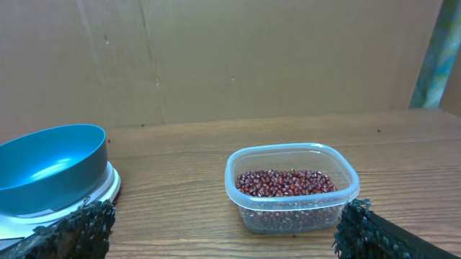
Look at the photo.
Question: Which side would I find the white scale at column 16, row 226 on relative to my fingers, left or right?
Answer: In the photo, the white scale at column 16, row 226 is found to the left of the gripper.

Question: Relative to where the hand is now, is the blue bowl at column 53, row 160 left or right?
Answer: The blue bowl at column 53, row 160 is positioned to the gripper's left.

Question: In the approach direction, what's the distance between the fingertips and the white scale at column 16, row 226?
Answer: Along the tool axis, the white scale at column 16, row 226 sits beyond the tool tip by 0.152 m.

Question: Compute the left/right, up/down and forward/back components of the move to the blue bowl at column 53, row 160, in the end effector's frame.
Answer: Using the gripper's own axes, the move from the fingertips to the blue bowl at column 53, row 160 is 0.299 m left, 0.143 m down and 0.261 m forward.

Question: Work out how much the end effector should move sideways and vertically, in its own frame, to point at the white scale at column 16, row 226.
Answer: To center the white scale at column 16, row 226 on the tool axis, the gripper moves 0.281 m left and 0.174 m down.

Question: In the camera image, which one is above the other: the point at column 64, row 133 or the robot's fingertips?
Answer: The point at column 64, row 133 appears above the robot's fingertips in the camera image.

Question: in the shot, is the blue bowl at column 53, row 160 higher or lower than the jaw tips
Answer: In the shot, the blue bowl at column 53, row 160 appears higher than the jaw tips.

